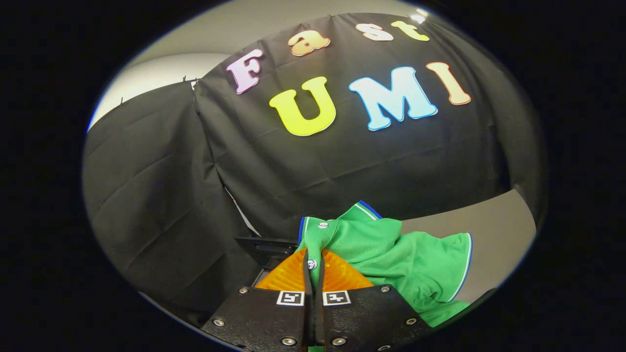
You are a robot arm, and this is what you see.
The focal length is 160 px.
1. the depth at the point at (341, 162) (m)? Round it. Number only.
0.79
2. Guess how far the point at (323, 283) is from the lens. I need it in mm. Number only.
83
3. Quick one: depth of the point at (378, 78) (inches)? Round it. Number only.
22
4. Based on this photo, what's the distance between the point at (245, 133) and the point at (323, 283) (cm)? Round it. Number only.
92
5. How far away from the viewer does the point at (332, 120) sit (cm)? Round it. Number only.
73
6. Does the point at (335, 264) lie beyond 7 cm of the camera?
yes
